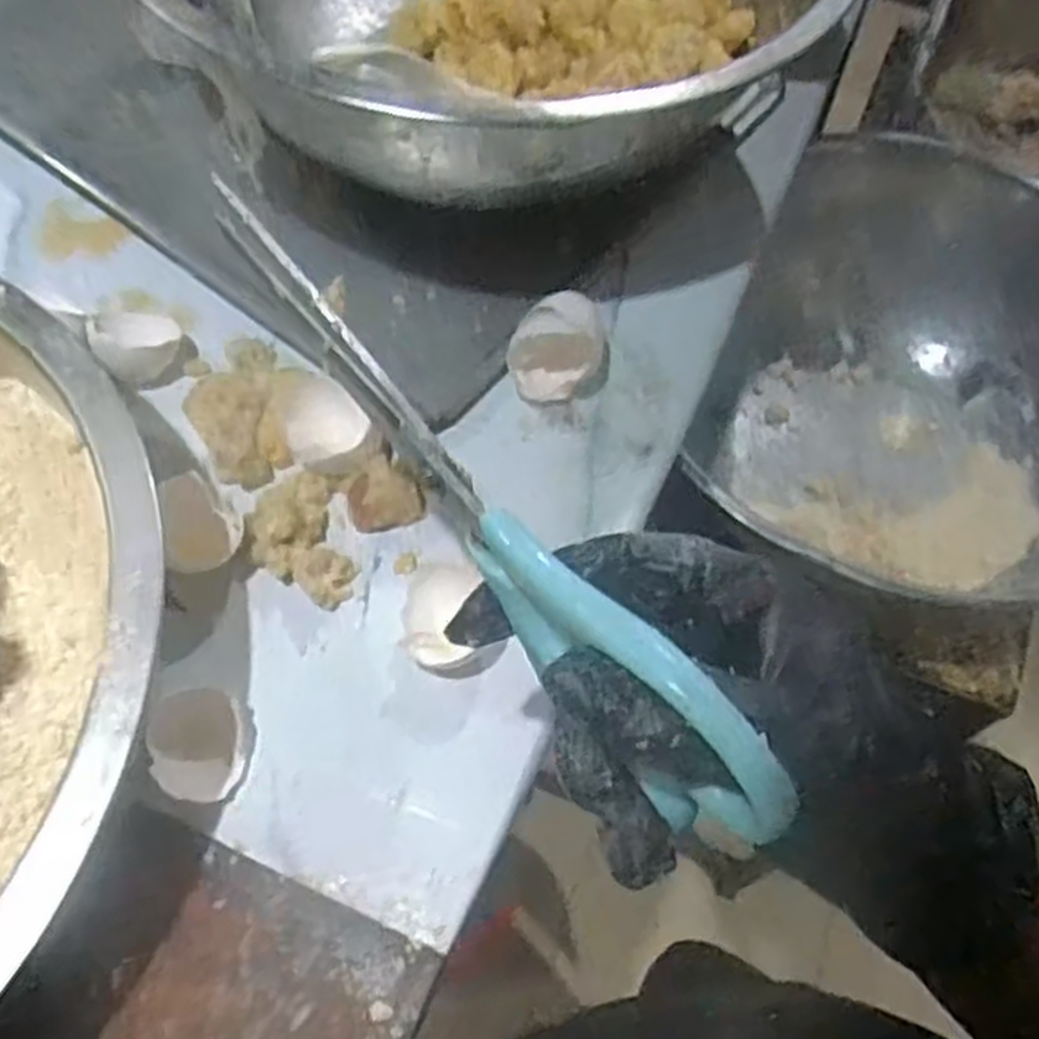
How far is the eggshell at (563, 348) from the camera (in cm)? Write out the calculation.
Opposite edges: (557, 292), (557, 404)
True size: about 5.2 cm
Size in the image = 404 - 292 = 112 px
Focal length: about 960 px
Distance = focal length * true size / size in the image = 960 * 5.2 / 112 = 44.6 cm
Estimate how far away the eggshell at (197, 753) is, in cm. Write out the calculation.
Opposite edges: (198, 687), (198, 804)
True size: about 4.4 cm
Size in the image = 804 - 687 = 117 px
Distance = focal length * true size / size in the image = 960 * 4.4 / 117 = 36.1 cm
